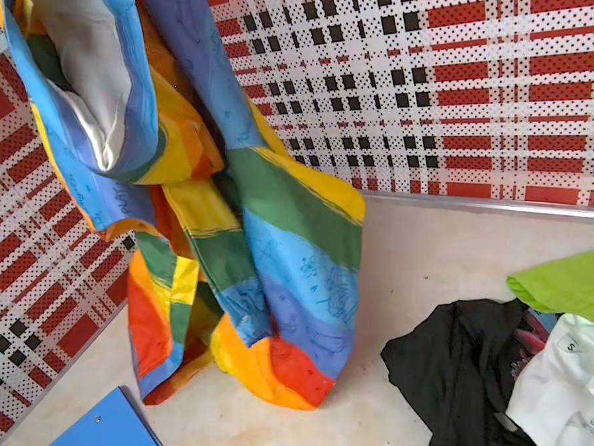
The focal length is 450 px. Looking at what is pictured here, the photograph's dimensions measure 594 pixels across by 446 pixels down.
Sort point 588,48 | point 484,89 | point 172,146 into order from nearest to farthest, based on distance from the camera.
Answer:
1. point 172,146
2. point 588,48
3. point 484,89

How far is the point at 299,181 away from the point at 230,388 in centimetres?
29.8

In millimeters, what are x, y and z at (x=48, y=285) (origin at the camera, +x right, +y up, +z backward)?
(-409, -99, -726)

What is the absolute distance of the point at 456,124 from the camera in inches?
25.84

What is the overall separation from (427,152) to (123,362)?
1.814ft

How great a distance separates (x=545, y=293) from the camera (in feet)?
1.528

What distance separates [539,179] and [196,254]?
0.507m

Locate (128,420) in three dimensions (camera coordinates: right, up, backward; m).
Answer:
(-0.218, -0.240, -0.551)

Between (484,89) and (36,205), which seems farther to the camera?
(36,205)

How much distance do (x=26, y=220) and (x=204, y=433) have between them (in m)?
0.432

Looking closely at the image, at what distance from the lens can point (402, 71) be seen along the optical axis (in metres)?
0.646

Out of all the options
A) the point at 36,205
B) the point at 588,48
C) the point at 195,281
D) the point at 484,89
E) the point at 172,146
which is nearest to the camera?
the point at 172,146

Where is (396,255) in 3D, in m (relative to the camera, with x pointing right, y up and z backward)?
(0.142, -0.046, -0.632)

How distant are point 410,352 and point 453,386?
2.40 inches

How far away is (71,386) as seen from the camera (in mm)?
646

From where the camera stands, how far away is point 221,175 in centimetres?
37.9

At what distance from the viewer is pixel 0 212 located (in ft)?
2.181

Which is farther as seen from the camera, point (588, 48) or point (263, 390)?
point (588, 48)

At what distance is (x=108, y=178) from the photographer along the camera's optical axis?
30.0 centimetres

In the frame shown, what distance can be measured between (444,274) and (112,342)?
510mm

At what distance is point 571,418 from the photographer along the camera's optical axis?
1.076ft

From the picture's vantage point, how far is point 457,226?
0.638m

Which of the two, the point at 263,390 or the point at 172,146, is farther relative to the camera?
the point at 263,390
